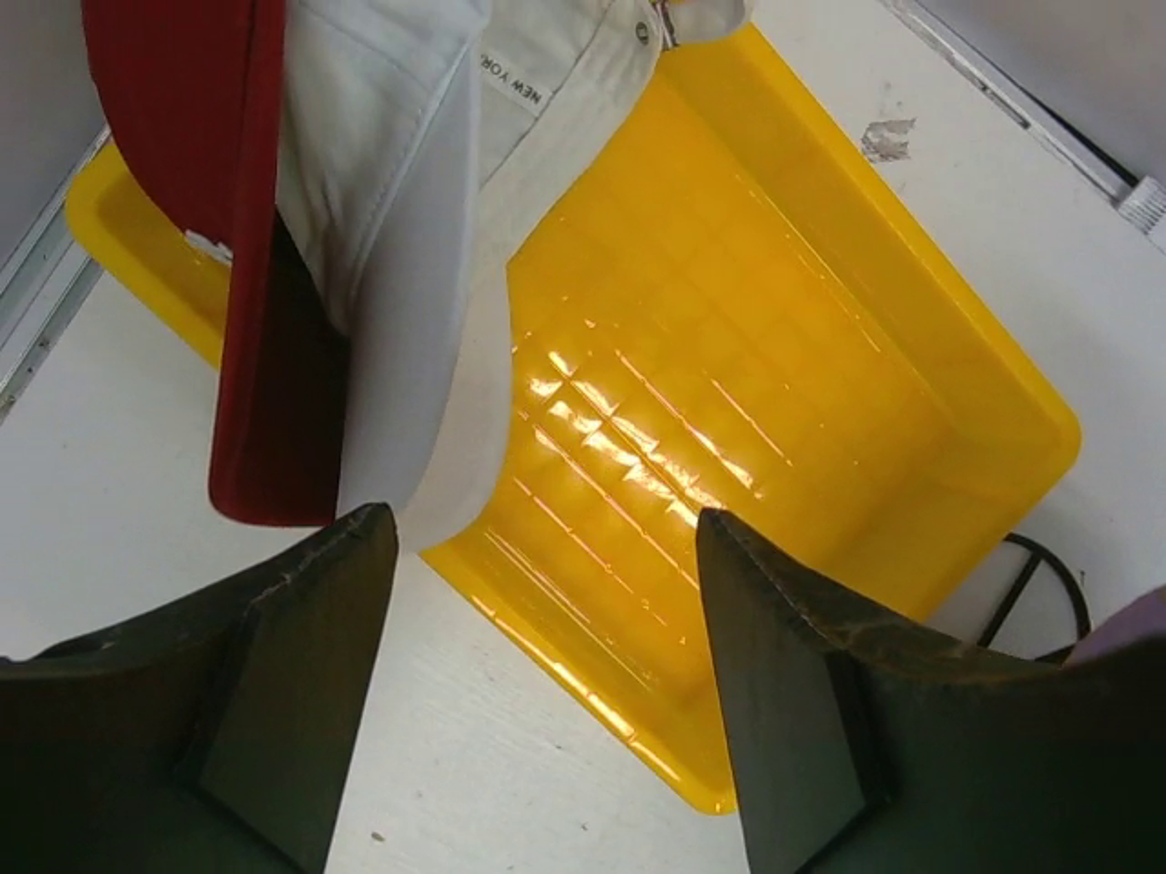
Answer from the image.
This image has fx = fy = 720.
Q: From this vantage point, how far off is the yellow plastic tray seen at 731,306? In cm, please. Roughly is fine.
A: 36 centimetres
